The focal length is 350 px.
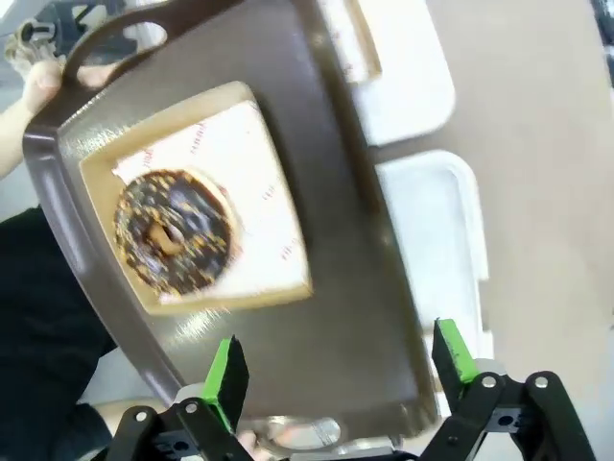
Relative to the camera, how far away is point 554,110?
33.0cm

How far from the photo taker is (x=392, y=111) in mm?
363

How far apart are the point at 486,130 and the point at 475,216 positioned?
10.5 cm

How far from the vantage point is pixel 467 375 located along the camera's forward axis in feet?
0.323

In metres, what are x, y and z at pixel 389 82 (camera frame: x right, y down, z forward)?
(0.094, -0.171, 0.355)

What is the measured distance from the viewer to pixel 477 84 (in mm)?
344

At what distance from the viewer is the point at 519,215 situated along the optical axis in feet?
1.292

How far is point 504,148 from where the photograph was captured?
0.366 m

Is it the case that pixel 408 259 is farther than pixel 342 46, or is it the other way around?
pixel 408 259

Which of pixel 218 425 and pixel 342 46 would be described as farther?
pixel 342 46

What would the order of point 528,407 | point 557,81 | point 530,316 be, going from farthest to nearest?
point 530,316, point 557,81, point 528,407

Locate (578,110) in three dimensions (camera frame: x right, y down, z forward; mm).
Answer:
(341, -156, 320)

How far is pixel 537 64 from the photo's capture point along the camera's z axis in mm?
314

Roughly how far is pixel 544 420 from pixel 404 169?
1.106ft

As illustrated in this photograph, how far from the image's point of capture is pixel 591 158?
0.338m

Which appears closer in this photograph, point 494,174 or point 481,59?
point 481,59

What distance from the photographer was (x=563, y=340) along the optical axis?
0.450 meters

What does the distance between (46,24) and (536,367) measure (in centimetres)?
172.0

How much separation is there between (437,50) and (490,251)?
26.4 centimetres

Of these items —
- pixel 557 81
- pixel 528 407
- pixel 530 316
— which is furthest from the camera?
pixel 530 316

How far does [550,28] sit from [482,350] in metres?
0.455

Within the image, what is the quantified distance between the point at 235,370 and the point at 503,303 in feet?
1.489

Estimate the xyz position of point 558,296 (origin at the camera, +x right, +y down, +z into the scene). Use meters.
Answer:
(0.383, 0.092, 0.423)
